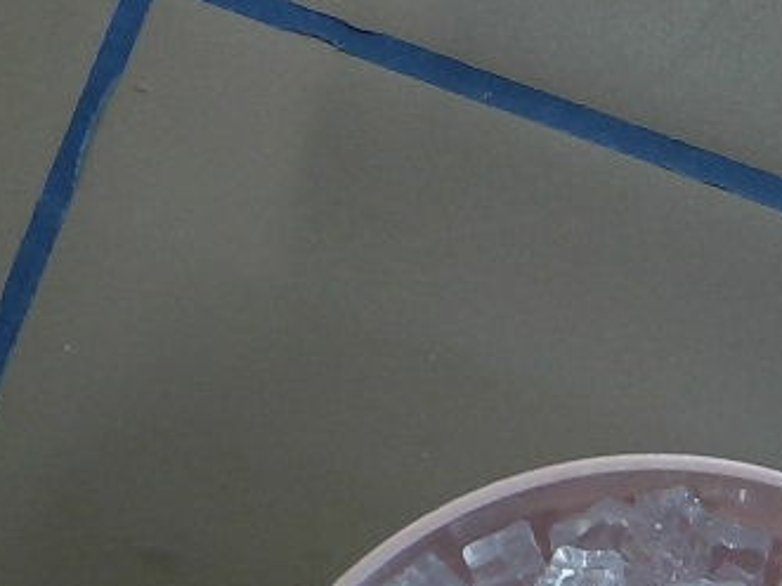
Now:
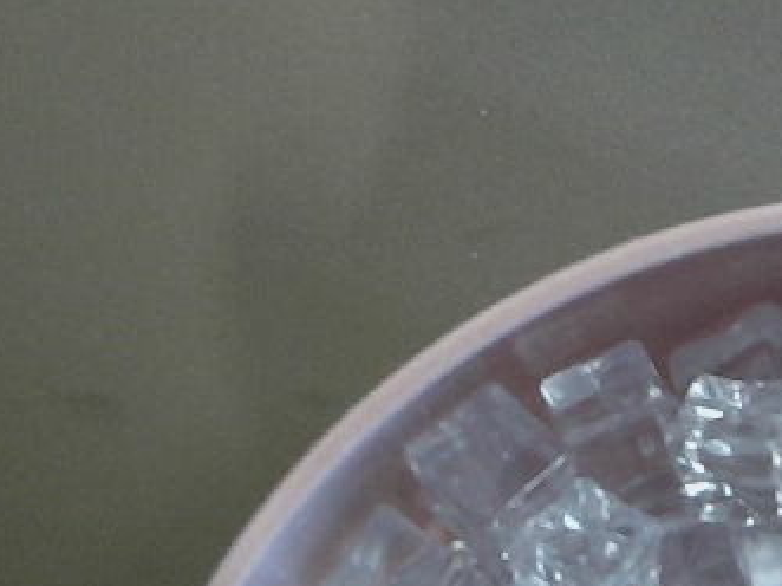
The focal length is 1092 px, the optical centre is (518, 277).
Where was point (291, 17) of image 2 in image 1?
[302, 294]
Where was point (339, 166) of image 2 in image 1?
[333, 394]
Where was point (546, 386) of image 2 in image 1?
[466, 551]
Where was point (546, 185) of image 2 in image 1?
[474, 406]
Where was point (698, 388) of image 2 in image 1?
[560, 554]
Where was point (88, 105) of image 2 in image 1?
[163, 354]
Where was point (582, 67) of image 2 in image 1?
[498, 326]
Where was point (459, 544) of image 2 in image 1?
out of view
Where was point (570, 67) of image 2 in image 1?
[490, 326]
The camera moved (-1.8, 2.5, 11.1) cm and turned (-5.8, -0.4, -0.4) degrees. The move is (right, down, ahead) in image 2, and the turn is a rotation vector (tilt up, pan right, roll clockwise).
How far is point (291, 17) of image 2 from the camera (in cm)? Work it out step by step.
Match in image 1: (302, 294)
Lens distortion: small
Corrected for the turn = (302, 294) rotated by (5.8, 0.4, 0.4) degrees = (309, 182)
Shift in y = 182 - 17 = 165 px
Pixels from centre = 182 - 277 = -95 px
Depth = (focal length * move down - pixels from centre * move ahead) / shift = (1092 * 2.5 - (-95) * 11.1) / 165 = (2730 - (-1054.5)) / 165 = 3784.5 / 165 = 22.9 cm
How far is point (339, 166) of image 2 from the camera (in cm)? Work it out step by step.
Match in image 1: (333, 394)
Lens distortion: small
Corrected for the turn = (333, 394) rotated by (5.8, 0.4, 0.4) degrees = (341, 282)
Shift in y = 282 - 166 = 116 px
Pixels from centre = 282 - 277 = 5 px
Depth = (focal length * move down - pixels from centre * move ahead) / shift = (1092 * 2.5 - 5 * 11.1) / 116 = (2730 - 55.5) / 116 = 2674.5 / 116 = 23.1 cm
